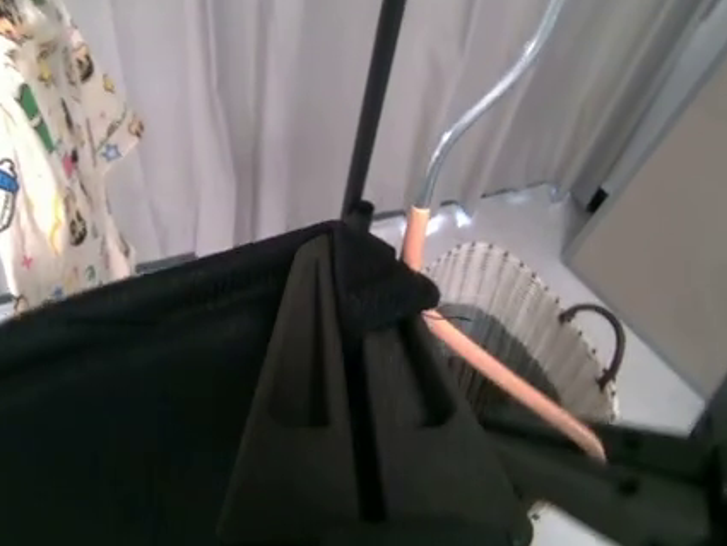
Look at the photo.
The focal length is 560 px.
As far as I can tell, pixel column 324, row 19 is 1.14 metres from the camera.
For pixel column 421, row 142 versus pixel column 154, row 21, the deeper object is pixel column 421, row 142.
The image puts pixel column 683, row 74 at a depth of 1.52 metres.
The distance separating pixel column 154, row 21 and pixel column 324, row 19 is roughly 0.34 metres.
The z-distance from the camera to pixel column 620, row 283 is 1.62 metres.
